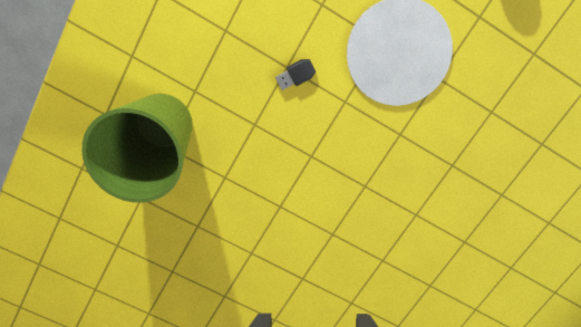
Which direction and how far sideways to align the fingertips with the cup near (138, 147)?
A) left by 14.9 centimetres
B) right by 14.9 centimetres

A)

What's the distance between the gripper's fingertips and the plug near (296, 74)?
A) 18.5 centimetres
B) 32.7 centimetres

B)

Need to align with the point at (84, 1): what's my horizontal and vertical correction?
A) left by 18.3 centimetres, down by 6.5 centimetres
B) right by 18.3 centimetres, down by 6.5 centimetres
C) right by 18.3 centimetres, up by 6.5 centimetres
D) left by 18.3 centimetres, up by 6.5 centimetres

D)

